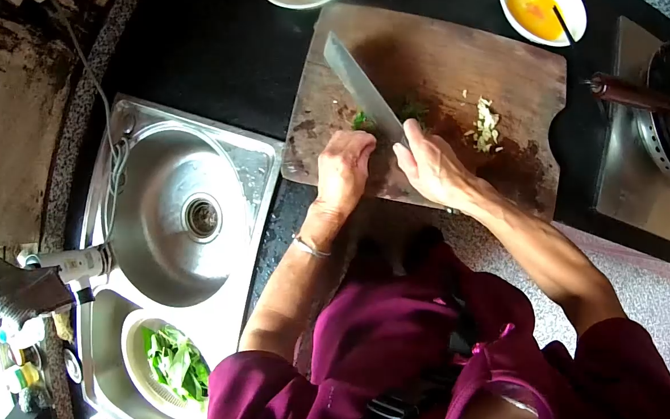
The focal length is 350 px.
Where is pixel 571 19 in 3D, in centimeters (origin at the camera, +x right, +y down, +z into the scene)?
(40.7, -34.0, 44.3)

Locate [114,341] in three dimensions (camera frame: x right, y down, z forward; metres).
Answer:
(-0.577, 0.337, 0.712)

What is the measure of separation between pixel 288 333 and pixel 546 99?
512 millimetres

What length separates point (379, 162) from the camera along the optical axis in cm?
49.5

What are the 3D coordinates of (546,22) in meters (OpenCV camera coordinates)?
(0.357, -0.327, 0.457)

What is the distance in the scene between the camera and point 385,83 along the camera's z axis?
49.4 centimetres

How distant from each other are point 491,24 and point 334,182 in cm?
44.1

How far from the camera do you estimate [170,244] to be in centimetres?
77.1

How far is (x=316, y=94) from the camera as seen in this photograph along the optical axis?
504mm

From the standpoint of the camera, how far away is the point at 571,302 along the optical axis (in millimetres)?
318

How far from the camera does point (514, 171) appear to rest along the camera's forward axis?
46.8 centimetres

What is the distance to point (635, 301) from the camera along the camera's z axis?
1190 mm

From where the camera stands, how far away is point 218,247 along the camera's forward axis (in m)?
0.748

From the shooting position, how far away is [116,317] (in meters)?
0.718

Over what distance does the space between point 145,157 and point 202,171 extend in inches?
6.14
